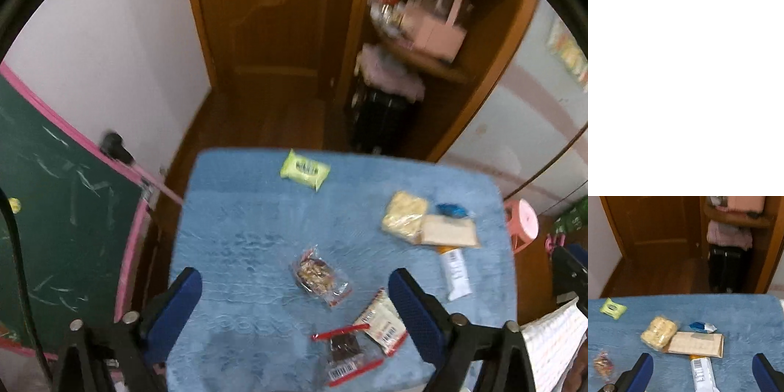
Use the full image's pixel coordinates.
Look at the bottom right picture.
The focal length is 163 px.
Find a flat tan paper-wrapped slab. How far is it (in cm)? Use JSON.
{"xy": [697, 345], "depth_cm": 33.4}
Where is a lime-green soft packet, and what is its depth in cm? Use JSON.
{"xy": [613, 309], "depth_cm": 41.3}
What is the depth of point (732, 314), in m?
0.405
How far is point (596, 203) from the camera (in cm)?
91.6
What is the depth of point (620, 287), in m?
1.374
